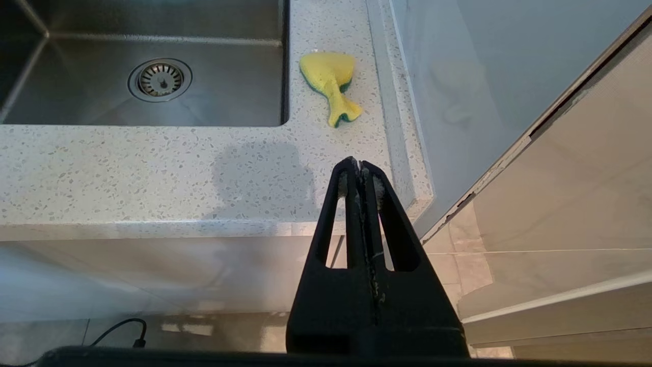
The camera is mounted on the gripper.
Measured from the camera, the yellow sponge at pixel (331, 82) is 34 cm away.
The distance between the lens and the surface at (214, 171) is 30 cm.
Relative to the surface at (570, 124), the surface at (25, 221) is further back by 11 cm.
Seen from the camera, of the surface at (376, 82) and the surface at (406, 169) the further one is the surface at (376, 82).
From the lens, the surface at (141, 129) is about 31 cm away.
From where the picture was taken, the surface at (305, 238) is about 34 cm away.
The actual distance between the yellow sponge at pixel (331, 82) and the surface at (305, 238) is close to 16 cm.
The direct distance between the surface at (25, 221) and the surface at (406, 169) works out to 32 cm.
